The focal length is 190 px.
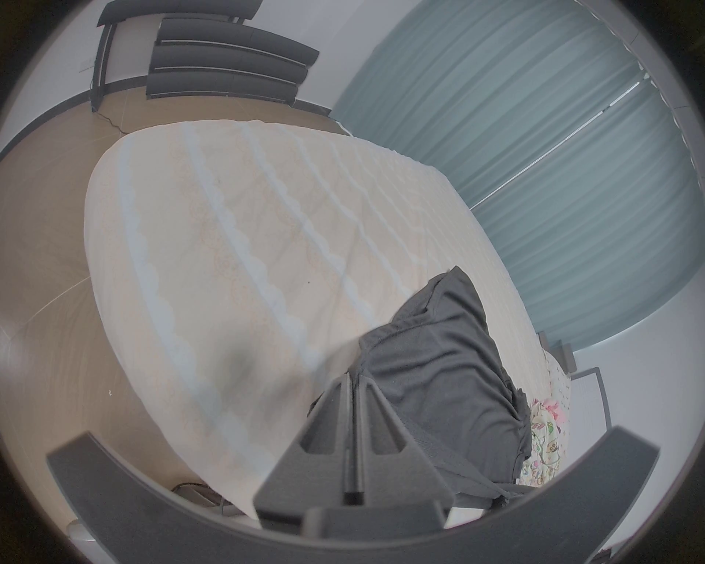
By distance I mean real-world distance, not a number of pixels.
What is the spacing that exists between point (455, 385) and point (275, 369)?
22.2cm

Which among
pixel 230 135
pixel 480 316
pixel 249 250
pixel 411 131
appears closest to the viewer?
pixel 249 250

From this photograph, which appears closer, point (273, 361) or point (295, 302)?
point (273, 361)

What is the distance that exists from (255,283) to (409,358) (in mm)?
160

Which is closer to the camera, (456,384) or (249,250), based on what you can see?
(249,250)

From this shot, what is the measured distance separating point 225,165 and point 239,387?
0.694 ft

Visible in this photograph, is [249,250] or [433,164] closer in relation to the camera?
[249,250]

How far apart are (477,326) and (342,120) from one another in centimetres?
220.9

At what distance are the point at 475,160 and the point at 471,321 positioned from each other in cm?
148.4

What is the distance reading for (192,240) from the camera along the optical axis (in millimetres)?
121

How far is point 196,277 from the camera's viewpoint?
4.50 inches

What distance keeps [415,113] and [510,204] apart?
3.445 feet

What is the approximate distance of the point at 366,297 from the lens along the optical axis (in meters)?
0.204

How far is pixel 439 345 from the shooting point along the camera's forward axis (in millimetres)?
214

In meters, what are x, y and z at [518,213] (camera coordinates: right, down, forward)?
(1.247, -0.516, 1.098)

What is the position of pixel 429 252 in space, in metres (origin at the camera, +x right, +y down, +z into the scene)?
(0.149, -0.056, 0.350)

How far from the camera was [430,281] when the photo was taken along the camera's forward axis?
11.21 inches

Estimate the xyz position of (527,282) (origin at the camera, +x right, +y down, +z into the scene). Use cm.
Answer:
(146.4, 0.7, 124.6)

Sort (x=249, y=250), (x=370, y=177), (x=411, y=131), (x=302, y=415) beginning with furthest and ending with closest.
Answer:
(x=411, y=131) → (x=370, y=177) → (x=249, y=250) → (x=302, y=415)

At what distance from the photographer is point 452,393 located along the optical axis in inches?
8.01

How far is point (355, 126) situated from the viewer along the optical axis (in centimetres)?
156.6

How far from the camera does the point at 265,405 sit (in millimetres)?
108

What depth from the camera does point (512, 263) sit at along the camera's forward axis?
1269 mm
